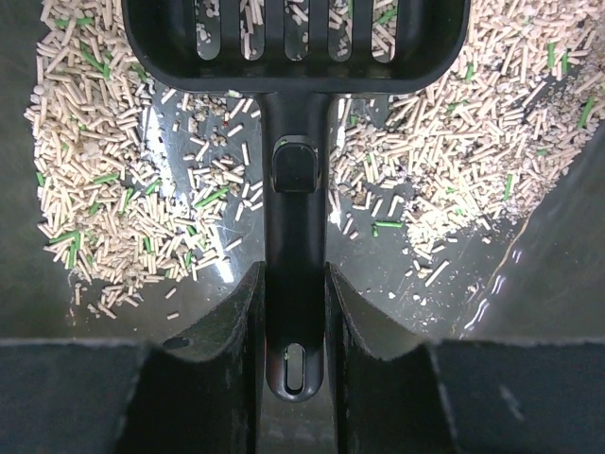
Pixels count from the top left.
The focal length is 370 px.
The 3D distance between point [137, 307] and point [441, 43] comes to 18.6 centimetres.
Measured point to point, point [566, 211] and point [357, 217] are 9.7 centimetres apart.
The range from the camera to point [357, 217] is 17.7 centimetres.
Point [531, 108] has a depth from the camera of 15.6 centimetres.
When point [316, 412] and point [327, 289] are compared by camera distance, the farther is point [316, 412].
